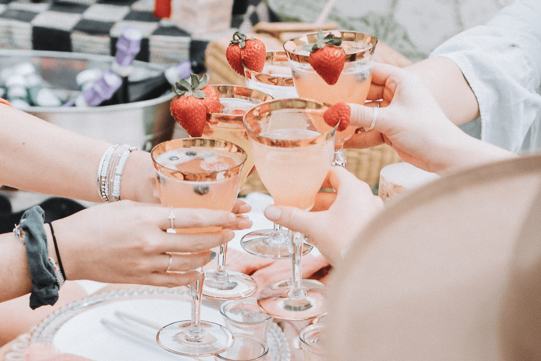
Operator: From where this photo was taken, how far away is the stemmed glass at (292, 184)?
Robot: About 0.637 m
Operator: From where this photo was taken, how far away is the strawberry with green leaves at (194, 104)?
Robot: About 0.642 m
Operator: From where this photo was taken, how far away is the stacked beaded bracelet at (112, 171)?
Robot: About 0.791 m
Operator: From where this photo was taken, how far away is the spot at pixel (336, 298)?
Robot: About 0.361 m
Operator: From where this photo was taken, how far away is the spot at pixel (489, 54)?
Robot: About 0.931 m
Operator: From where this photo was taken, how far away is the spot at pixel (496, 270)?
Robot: About 0.372 m
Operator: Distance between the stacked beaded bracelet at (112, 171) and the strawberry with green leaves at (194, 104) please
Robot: About 0.182 m
